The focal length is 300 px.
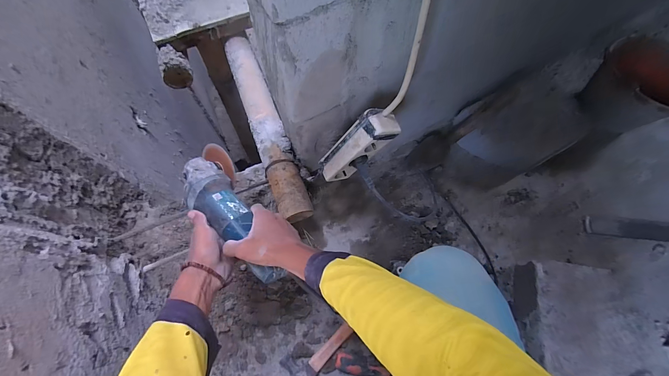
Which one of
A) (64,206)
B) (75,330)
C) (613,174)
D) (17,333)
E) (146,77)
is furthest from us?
(146,77)

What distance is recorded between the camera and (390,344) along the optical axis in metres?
0.295

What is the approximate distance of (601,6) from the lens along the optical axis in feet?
2.746

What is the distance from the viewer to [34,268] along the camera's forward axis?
35.6 centimetres

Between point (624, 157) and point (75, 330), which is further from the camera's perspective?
point (624, 157)

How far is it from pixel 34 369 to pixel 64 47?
0.651 m

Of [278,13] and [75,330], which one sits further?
[75,330]

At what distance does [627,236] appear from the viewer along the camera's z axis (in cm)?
73.6

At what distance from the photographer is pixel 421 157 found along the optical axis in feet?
2.570

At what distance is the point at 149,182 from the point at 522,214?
0.967m

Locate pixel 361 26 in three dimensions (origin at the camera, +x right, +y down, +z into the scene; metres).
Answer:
(0.038, -0.224, 0.411)

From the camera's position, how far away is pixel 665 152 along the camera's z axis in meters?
0.814

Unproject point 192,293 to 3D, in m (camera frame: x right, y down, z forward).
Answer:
(-0.182, 0.135, 0.379)

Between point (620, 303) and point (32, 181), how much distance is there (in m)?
1.058

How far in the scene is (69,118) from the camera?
1.806 feet

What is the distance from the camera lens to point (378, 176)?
77.7 centimetres

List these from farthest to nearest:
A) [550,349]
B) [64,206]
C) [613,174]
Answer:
[613,174]
[550,349]
[64,206]

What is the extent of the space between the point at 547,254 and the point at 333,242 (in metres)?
0.508

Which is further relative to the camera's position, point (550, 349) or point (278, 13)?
point (550, 349)

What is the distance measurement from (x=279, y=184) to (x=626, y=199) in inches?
34.61

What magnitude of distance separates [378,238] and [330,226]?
0.123 meters

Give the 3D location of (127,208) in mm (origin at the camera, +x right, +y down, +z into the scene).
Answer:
(-455, 45, 650)

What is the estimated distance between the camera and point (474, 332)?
259 millimetres
